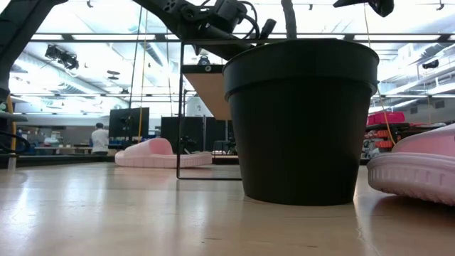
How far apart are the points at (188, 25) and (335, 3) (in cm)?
31.5
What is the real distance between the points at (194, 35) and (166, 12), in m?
0.073
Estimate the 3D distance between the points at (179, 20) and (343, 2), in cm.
34.1
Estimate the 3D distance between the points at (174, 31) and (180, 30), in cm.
2.4
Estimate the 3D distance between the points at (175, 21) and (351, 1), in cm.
36.2
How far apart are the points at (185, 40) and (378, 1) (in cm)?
42.7
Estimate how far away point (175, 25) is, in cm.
48.6
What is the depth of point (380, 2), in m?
0.499
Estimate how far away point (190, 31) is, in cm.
48.4
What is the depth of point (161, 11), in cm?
47.8
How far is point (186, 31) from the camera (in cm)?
48.4
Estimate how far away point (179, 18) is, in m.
0.476
